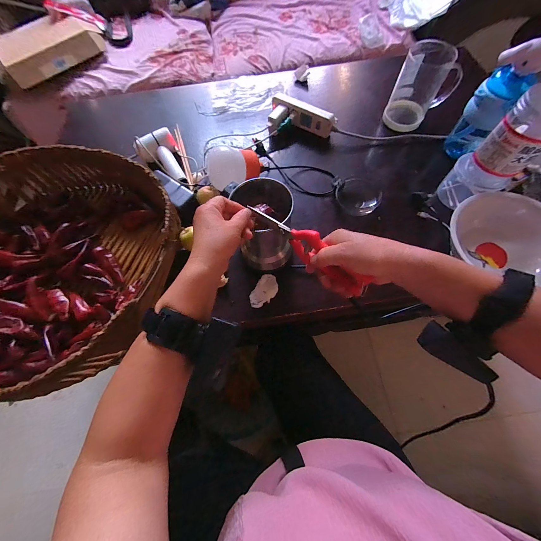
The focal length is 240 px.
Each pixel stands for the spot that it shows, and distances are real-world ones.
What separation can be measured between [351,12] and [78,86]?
1.376 meters

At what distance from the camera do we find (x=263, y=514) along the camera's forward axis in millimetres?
243

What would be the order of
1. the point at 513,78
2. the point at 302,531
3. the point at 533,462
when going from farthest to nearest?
the point at 533,462
the point at 513,78
the point at 302,531

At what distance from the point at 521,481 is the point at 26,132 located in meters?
2.451

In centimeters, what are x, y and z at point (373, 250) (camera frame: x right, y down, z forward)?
(11.1, -2.2, 26.0)

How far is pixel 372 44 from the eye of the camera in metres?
1.122

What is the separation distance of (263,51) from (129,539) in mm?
1554

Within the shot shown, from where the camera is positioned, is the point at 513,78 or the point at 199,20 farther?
the point at 199,20

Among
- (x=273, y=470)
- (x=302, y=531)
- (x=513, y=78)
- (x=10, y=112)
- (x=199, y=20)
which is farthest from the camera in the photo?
(x=199, y=20)

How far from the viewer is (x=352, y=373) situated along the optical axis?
0.883m

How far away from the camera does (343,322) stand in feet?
1.787

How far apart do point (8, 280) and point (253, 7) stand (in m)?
1.696

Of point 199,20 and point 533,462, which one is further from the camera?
point 199,20

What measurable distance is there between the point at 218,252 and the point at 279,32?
57.43 inches

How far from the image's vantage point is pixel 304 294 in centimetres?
52.9

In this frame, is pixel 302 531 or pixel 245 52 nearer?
pixel 302 531

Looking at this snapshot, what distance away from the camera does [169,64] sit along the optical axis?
111.6 cm

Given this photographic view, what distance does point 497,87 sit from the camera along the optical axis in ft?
1.569

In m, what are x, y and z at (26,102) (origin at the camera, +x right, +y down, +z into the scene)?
(-1.159, -0.796, 1.140)

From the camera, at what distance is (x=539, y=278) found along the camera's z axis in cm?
44.7

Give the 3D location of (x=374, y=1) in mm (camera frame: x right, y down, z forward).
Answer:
(530, -1371, 1224)

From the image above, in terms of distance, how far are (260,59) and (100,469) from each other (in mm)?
1473

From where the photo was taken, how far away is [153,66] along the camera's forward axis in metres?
1.120
